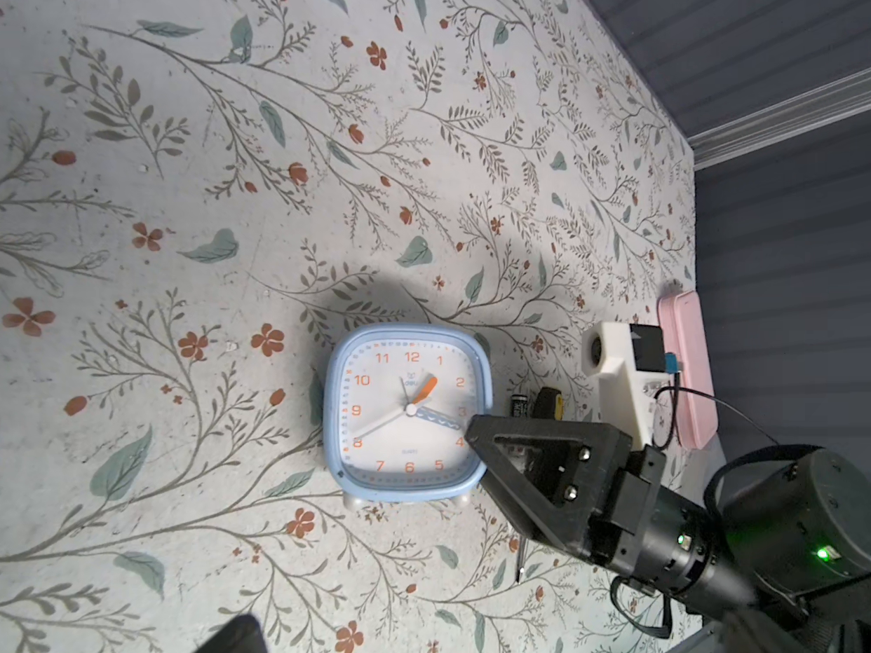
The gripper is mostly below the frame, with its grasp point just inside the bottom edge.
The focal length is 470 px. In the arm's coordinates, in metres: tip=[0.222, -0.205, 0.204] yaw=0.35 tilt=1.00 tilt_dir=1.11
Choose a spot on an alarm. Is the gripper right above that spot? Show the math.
Alarm: pixel (409, 374)
Going straight down, the gripper lands at: (191, 532)
Gap right in the picture ≈ 0.080 m
Gap up in the picture ≈ 0.072 m
Picture right, in the arm's axes = (cos(yaw), sin(yaw)) = (cos(0.35), sin(0.35)) = (0.939, 0.343)
Picture up, in the arm's axes = (-sin(yaw), cos(yaw)) = (-0.343, 0.939)
Move = gap right × picture right + gap up × picture up = 0.080 × (0.939, 0.343) + 0.072 × (-0.343, 0.939) = (0.050, 0.095) m
New position = tip + move = (0.222, -0.205) + (0.050, 0.095) = (0.272, -0.110) m
Length of the move = √(0.050² + 0.095²) = 0.107 m
Lined up (within 0.02 m)? 0.107 ≥ 0.02, so no
